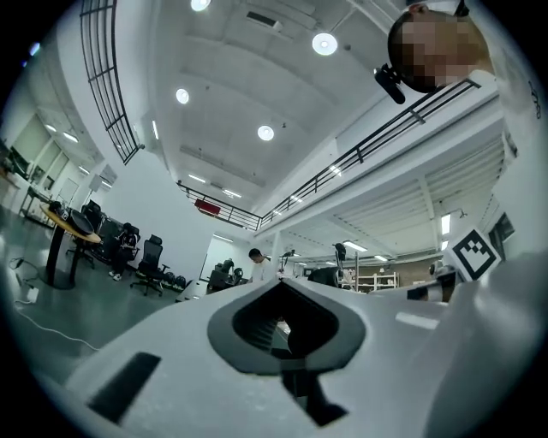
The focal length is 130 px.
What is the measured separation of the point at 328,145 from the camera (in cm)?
357.2

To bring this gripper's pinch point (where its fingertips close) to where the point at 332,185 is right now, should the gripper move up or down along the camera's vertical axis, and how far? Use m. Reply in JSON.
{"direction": "up", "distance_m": 0.650}

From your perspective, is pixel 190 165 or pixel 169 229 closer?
pixel 169 229

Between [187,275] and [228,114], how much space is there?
5740 mm

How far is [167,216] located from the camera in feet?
10.314

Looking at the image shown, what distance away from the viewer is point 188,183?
316.83 inches

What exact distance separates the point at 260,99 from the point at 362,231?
17.644ft

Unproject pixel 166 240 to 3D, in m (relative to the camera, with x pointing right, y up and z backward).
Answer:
(-3.099, -0.652, -2.937)

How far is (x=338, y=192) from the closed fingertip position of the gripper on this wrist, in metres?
2.364

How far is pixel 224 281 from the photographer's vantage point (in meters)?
1.262

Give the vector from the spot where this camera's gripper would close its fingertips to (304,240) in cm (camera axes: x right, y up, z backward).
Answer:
(99.7, -81.2, -458.3)

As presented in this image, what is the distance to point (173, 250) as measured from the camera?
2.973m

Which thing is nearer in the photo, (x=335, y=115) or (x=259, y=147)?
(x=335, y=115)

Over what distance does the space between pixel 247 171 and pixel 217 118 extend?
3.039 metres

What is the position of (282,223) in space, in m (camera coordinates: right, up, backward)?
(0.140, -0.178, -3.737)

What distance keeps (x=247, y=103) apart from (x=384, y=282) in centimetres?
937.9

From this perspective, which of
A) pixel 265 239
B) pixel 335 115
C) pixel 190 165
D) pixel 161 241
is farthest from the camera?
pixel 190 165

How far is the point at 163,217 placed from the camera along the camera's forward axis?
3070 millimetres

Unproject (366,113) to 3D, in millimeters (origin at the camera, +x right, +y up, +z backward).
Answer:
(2348, 2771, -2451)

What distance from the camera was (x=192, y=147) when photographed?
18.515 ft

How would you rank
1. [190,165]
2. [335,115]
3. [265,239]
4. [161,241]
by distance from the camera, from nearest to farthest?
[161,241] → [335,115] → [265,239] → [190,165]

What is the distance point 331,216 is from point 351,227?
2.775 feet

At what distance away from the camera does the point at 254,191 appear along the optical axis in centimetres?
818.1

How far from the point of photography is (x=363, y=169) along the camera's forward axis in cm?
169.5

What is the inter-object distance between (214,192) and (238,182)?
7.356 ft

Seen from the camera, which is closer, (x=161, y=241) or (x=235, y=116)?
(x=161, y=241)

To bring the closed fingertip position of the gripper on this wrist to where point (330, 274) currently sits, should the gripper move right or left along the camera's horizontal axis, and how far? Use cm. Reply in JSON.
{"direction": "right", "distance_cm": 34.5}
